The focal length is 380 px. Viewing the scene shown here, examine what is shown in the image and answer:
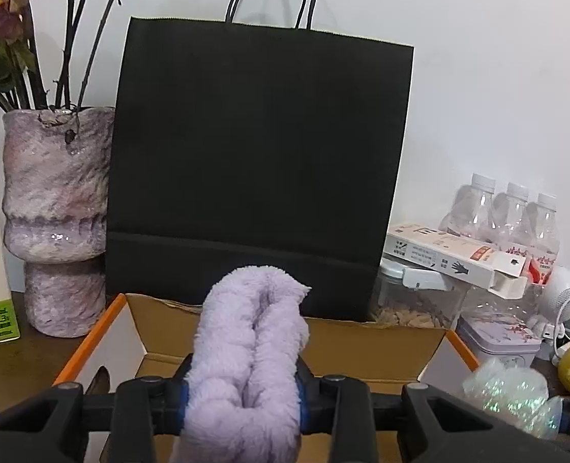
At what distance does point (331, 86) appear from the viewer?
0.299m

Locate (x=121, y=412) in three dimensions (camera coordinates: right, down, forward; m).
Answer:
(-0.037, 0.041, 0.074)

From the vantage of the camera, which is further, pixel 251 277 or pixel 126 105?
pixel 126 105

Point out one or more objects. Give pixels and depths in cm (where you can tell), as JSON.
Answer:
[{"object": "folded fluffy lilac cloth", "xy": [250, 351], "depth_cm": 11.9}, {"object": "black paper bag", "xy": [260, 158], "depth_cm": 31.5}, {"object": "open cardboard box", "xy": [347, 344], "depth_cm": 34.9}, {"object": "wrap", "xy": [509, 399]}]

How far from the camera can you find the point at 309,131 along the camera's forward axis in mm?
309

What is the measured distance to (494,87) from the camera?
1.356 feet

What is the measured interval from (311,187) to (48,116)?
238 millimetres

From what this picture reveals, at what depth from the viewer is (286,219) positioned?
12.93 inches

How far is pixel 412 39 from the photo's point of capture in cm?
39.4

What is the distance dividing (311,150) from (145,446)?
0.279 metres

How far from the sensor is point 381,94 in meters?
0.297

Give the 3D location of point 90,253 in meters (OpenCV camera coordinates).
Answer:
(-0.183, 0.018, 0.324)

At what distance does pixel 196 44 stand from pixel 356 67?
0.135 metres

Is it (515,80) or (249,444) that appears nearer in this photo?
(249,444)

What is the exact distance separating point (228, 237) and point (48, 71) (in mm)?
316

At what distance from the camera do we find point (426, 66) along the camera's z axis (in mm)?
404

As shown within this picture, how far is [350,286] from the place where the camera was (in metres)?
0.344

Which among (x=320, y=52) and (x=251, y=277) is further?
(x=320, y=52)
